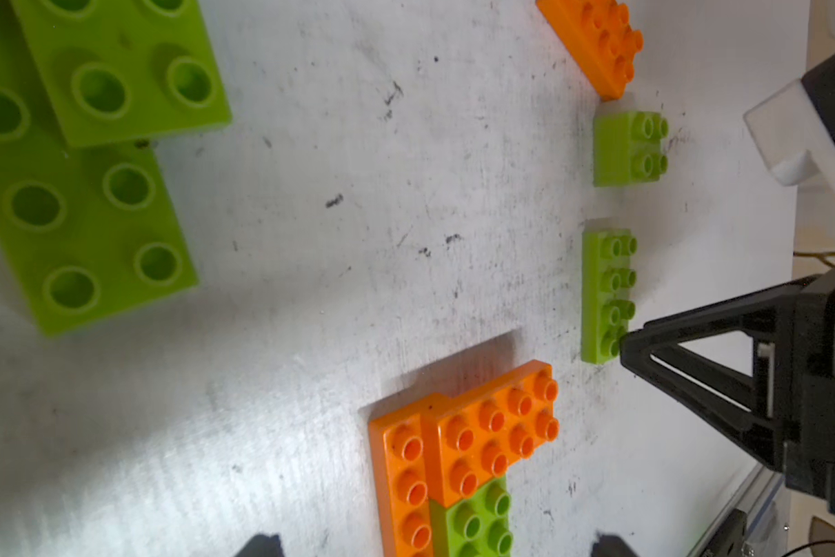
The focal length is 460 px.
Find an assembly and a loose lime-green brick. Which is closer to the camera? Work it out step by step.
Assembly: pixel (459, 515), depth ≈ 16.4 cm
Loose lime-green brick: pixel (606, 292), depth ≈ 23.1 cm
Depths: 16.4 < 23.1
Closer: assembly
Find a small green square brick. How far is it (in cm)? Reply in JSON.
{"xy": [631, 147], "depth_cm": 21.6}
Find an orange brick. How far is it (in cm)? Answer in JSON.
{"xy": [591, 13], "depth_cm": 19.4}
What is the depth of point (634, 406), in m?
0.285
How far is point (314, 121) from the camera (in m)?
0.135
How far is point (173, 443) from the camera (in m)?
0.120
